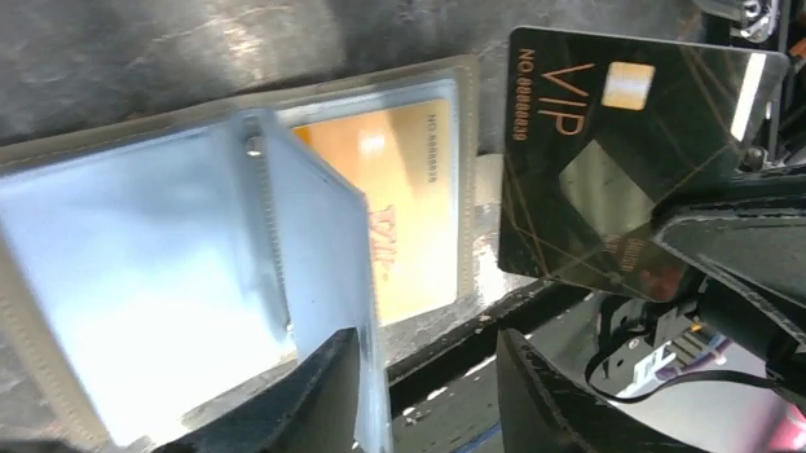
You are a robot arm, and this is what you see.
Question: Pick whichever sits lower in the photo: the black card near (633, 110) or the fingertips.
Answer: The fingertips

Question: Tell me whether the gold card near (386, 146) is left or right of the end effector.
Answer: Left

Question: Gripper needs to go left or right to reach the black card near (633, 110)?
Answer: Right

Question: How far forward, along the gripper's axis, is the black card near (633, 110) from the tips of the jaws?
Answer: 2.4 centimetres

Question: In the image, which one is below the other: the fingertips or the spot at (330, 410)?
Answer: The spot at (330, 410)

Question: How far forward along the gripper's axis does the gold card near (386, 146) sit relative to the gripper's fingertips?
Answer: 7.9 centimetres

